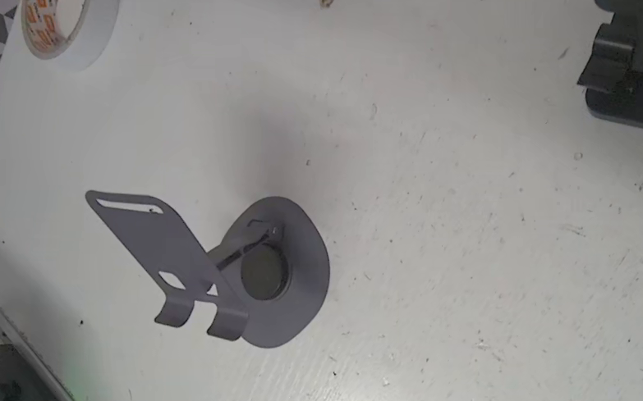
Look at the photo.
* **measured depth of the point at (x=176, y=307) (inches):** 12
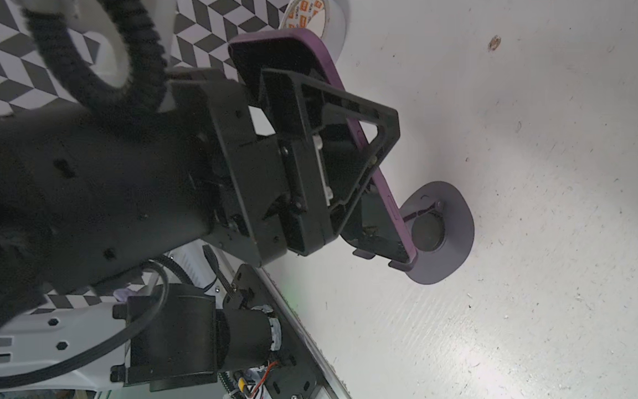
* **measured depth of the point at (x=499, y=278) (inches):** 10
